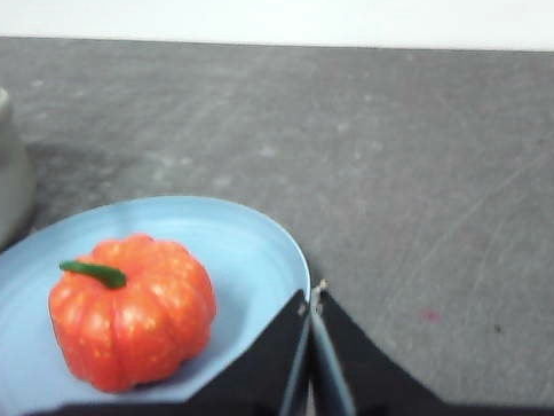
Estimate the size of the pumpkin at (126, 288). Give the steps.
True size ≈ 7.9 cm
Opposite edges: (111, 238), (155, 380)
Size in pixels = sqrt((155 - 111)^2 + (380 - 238)^2) = 149 px
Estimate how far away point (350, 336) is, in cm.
10.2
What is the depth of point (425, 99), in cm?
57.0
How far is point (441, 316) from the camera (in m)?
0.302
